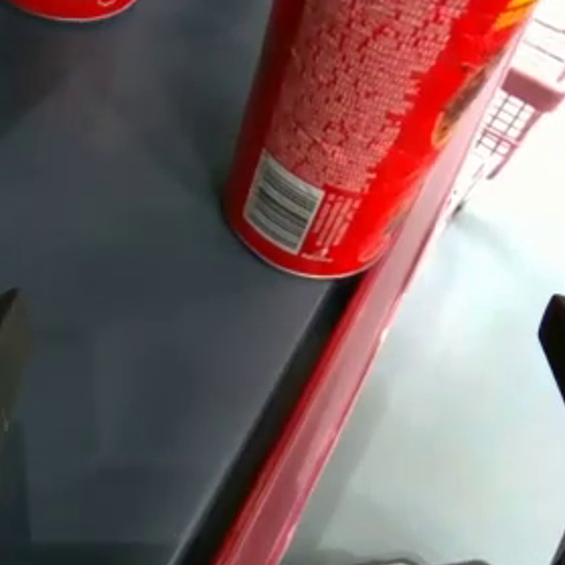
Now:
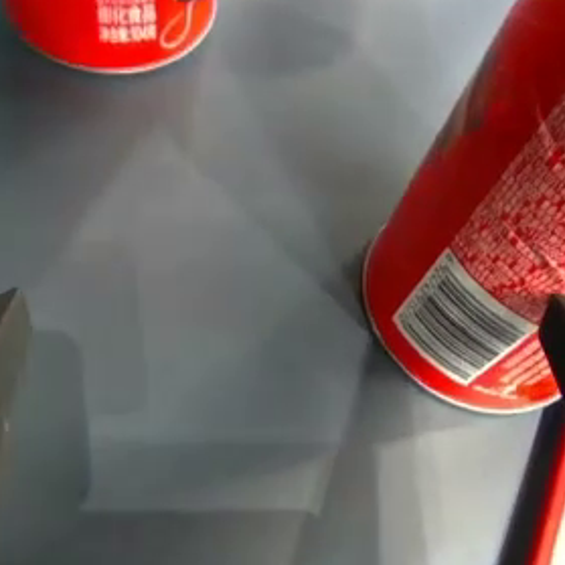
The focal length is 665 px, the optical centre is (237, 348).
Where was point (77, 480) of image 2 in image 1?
[12, 262]
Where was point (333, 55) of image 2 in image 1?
[225, 26]
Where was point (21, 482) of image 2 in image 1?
out of view
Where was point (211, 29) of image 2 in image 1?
out of view
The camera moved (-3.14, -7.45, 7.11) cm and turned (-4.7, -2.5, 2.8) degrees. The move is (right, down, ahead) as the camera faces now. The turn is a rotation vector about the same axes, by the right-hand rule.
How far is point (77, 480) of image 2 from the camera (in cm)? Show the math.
Match in image 1: (12, 262)
Lens distortion: small
Corrected for the turn = (12, 262) rotated by (4.7, 2.5, -2.8) degrees = (36, 218)
Disparity in y = 218 − 480 = -262 px
Pixels from centre = 218 − 348 = -130 px
Depth = (focal length × move down − pixels from centre × move ahead) / disparity = (665 × (-7.45) − (-130) × 7.11) / (-262) = (-4954.25 − (-924.3)) / (-262) = -4029.95 / (-262) = 15.4 cm
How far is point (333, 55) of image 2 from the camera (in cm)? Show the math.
Match in image 1: (225, 26)
Lens distortion: small
Corrected for the turn = (225, 26) rotated by (4.7, 2.5, -2.8) degrees = (236, -44)
Disparity in y = -44 − 55 = -99 px
Pixels from centre = -44 − 348 = -392 px
Depth = (focal length × move down − pixels from centre × move ahead) / disparity = (665 × (-7.45) − (-392) × 7.11) / (-99) = (-4954.25 − (-2787.12)) / (-99) = -2167.13 / (-99) = 21.9 cm
